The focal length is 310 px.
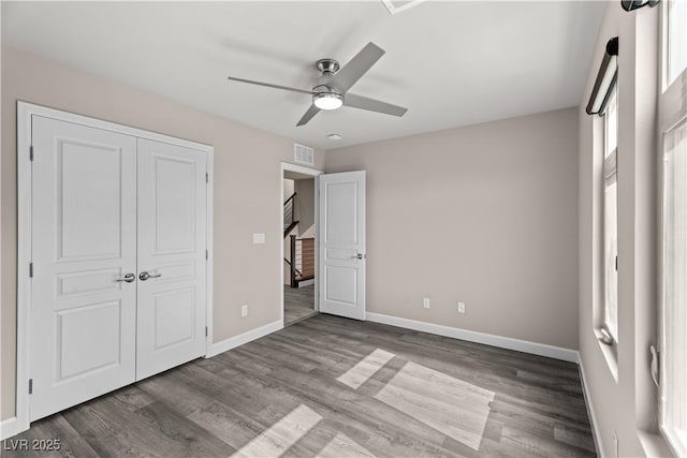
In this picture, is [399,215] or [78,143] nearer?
[78,143]

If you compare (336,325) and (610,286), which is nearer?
(610,286)

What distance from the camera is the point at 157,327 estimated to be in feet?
9.52

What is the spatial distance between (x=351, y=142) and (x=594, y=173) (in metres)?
2.95

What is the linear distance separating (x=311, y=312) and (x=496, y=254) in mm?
2842

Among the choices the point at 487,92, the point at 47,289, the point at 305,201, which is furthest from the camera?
the point at 305,201

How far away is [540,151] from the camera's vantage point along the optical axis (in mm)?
3289

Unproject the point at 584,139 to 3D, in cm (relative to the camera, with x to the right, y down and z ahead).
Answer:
(207, -76, 267)

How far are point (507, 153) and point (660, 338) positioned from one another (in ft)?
9.26

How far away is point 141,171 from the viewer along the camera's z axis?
9.05 ft

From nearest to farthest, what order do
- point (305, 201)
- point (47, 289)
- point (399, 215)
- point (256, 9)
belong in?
point (256, 9)
point (47, 289)
point (399, 215)
point (305, 201)

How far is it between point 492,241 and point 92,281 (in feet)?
12.7

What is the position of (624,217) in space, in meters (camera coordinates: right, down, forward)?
(1.19, -0.05, 1.32)

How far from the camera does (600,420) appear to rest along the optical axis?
6.15ft

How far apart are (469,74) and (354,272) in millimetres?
2941

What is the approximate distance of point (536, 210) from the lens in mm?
3320

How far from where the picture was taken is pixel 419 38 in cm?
198

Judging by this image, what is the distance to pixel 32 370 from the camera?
2.17 metres

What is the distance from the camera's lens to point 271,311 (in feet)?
13.3

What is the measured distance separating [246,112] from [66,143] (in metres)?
1.55

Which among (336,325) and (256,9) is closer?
(256,9)

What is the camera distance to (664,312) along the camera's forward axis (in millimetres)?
1021

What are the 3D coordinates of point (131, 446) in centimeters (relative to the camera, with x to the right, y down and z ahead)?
(-135, 139, 198)
